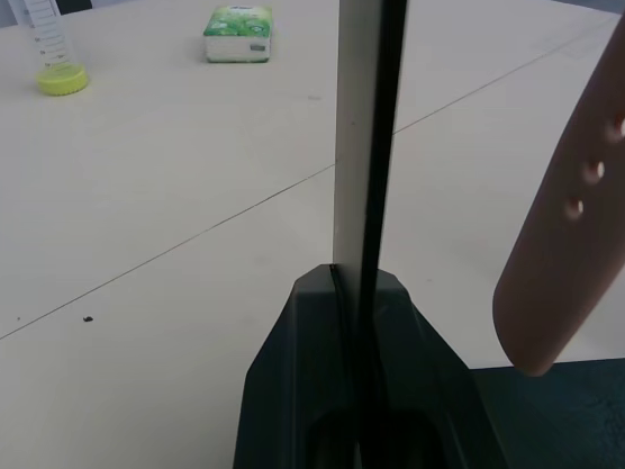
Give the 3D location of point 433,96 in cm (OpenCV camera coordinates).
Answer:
(9.3, -10.7, 34.1)

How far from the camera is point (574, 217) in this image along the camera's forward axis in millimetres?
74

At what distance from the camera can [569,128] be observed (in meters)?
0.073

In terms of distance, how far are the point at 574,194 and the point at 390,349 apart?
0.040 metres

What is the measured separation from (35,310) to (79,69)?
243 mm

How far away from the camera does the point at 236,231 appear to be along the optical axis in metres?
0.224

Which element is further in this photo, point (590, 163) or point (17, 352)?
point (17, 352)

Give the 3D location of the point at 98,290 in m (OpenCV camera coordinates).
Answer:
(-0.095, 0.025, 0.195)

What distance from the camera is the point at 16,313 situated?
0.610 ft

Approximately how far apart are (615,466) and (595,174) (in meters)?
0.100

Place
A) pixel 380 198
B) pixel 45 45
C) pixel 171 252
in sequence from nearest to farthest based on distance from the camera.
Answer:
1. pixel 380 198
2. pixel 171 252
3. pixel 45 45

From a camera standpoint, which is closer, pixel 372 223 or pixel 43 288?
pixel 372 223

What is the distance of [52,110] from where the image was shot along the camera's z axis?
12.86 inches

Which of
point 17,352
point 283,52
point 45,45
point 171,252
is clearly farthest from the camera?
point 283,52

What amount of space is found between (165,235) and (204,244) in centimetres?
2.2

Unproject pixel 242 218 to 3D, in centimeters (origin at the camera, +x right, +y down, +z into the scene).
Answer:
(-3.7, -0.8, 23.1)

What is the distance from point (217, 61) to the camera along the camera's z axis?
1.265ft

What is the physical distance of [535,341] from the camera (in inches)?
3.27

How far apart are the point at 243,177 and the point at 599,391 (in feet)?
0.642

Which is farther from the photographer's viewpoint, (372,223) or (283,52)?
(283,52)

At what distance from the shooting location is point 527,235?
8.3 centimetres

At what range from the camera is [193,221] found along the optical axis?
0.751 feet

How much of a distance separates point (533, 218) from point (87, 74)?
1.312 ft
